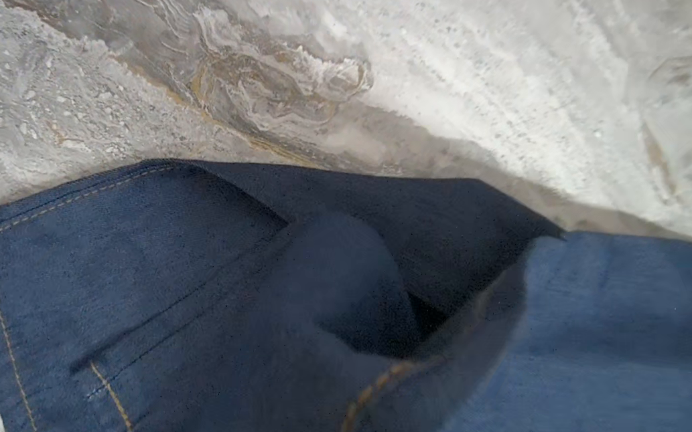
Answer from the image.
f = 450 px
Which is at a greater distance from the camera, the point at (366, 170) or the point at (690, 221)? The point at (690, 221).
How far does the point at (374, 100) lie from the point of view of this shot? 266 millimeters.
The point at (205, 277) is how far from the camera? 227 millimeters.
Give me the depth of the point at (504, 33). 296 millimeters.
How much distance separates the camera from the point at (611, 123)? 316 millimeters.
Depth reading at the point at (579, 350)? 275 millimeters.
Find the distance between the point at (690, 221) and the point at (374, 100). 205 millimeters.
